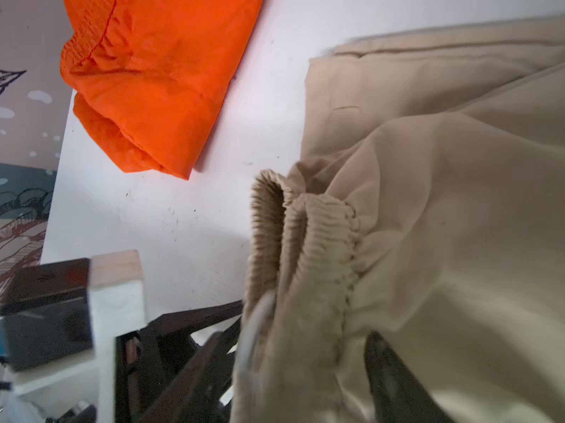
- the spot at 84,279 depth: 10.4 cm.
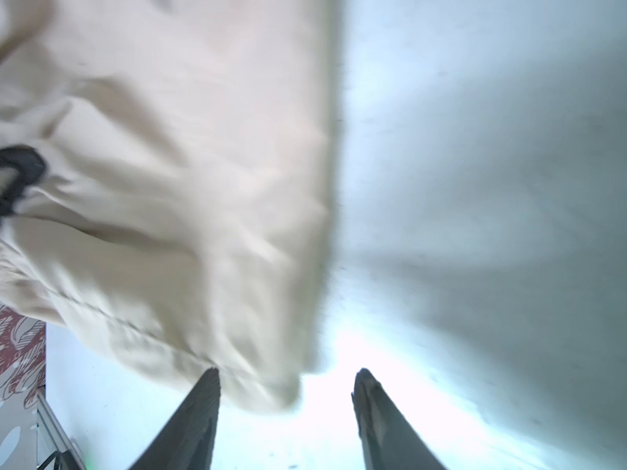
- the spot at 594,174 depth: 9.3 cm.
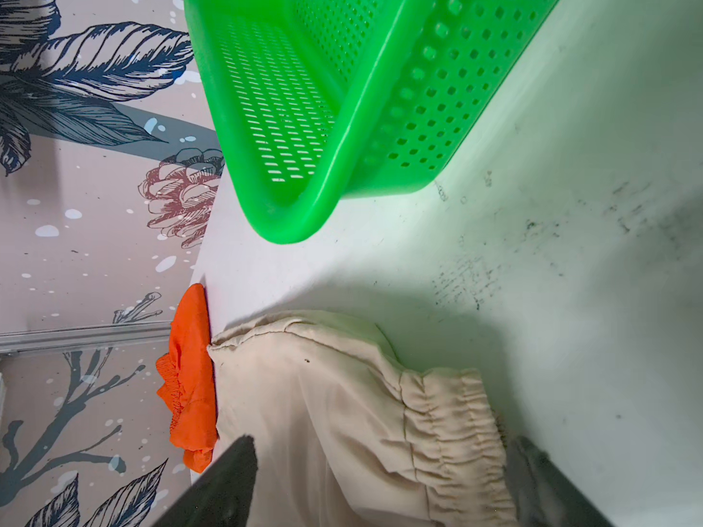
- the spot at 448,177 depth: 18.8 cm.
